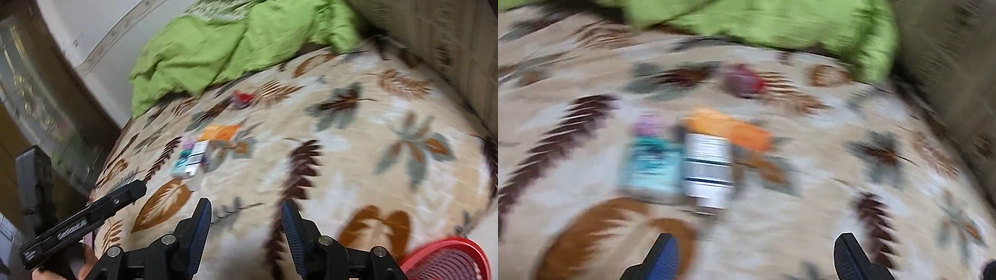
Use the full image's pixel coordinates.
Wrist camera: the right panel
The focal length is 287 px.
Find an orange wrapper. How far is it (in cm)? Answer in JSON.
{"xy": [728, 128], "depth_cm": 34.1}
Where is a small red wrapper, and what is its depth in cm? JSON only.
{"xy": [742, 80], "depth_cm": 41.9}
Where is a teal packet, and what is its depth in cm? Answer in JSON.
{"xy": [652, 164], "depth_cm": 26.8}
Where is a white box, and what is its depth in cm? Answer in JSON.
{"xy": [707, 169], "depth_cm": 27.0}
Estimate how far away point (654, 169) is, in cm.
26.4
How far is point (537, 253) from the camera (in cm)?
17.7
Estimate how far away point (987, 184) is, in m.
0.496
